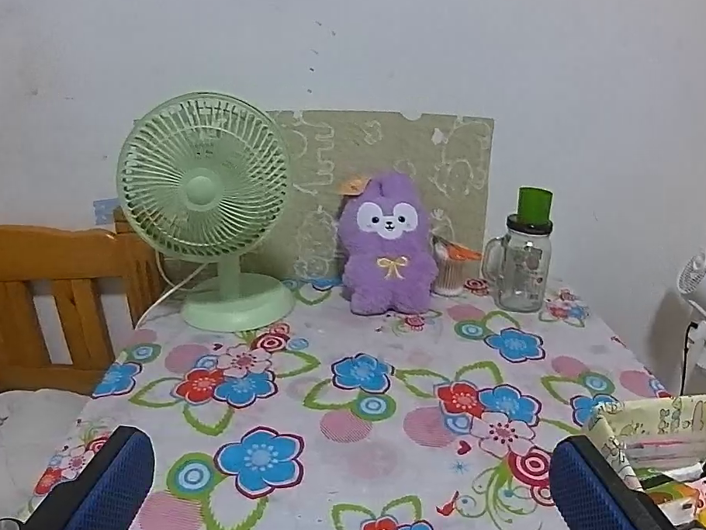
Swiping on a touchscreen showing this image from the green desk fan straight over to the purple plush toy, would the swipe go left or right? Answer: right
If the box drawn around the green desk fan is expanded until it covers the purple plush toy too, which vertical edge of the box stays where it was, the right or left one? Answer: left
